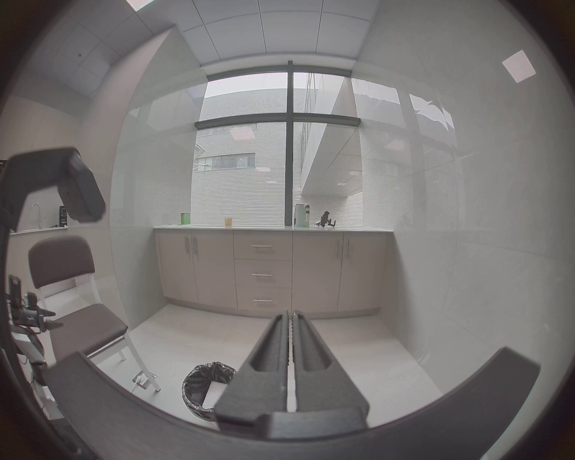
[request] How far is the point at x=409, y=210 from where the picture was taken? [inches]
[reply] 34.6
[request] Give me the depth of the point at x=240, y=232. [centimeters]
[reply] 112.6
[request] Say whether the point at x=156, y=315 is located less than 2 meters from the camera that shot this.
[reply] yep
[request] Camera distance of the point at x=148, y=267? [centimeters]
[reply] 104.4
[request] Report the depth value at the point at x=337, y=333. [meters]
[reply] 1.031
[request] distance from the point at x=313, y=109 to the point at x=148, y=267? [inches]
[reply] 93.6
